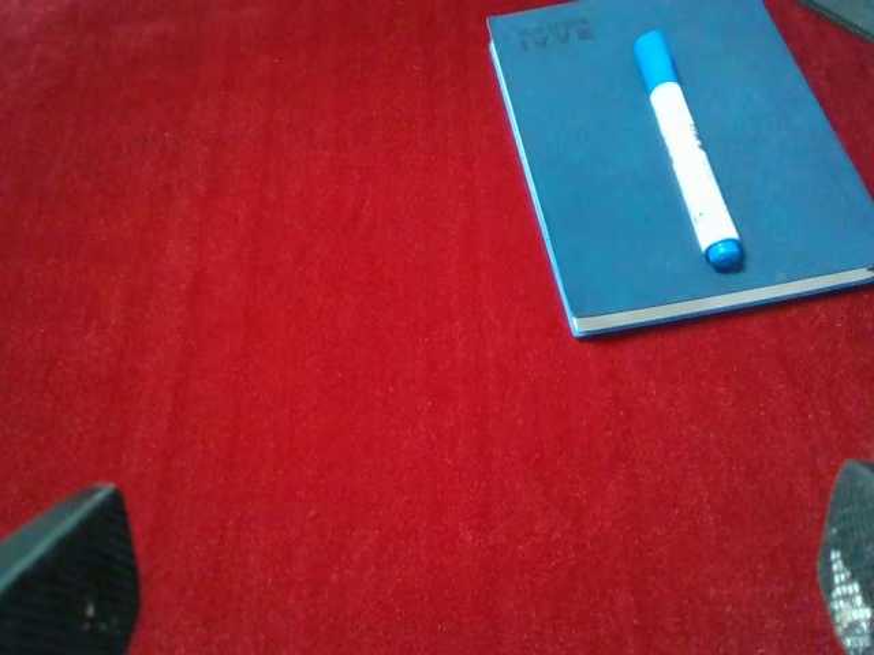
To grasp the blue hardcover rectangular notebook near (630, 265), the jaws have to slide right.
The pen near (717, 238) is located 0.287 m from the end effector's fingertips.
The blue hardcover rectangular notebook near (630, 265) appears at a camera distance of 0.388 m.
